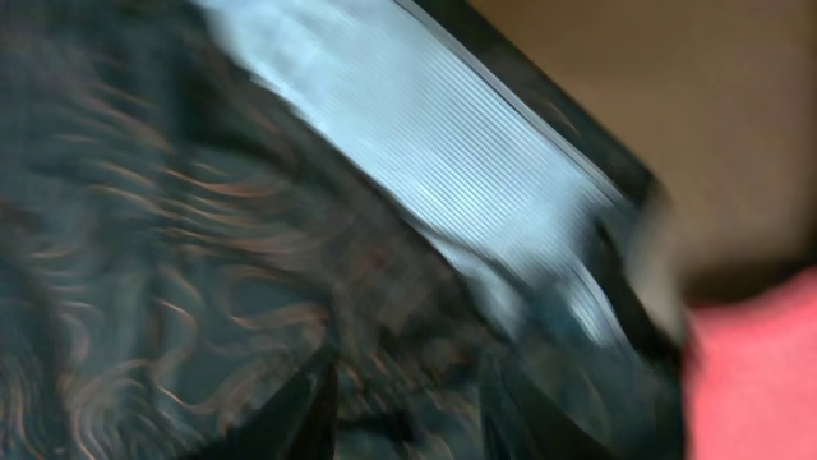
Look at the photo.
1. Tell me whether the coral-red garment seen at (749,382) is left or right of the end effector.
right
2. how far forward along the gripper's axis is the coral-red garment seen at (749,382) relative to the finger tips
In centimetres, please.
approx. 5.9 centimetres
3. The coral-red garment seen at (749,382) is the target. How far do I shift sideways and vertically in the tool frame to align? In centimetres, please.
14.5 centimetres to the right / 6.0 centimetres down
